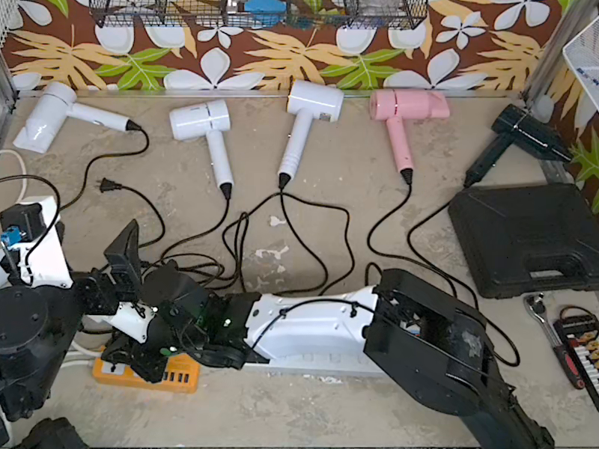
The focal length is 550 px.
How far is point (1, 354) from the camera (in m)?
0.423
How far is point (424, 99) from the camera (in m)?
1.143
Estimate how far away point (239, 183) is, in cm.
107.1
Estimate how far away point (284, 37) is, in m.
1.150
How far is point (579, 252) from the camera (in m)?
0.917
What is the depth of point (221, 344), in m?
0.662
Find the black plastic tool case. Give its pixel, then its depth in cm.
(515, 241), 93.5 cm
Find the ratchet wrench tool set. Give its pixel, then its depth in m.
(593, 364), 0.849 m
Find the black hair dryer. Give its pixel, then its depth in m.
(520, 126), 1.109 m
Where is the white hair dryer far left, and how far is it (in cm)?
(55, 103), 114.6 cm
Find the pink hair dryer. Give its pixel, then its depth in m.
(392, 106), 1.135 m
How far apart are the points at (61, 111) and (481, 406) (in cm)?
92.8
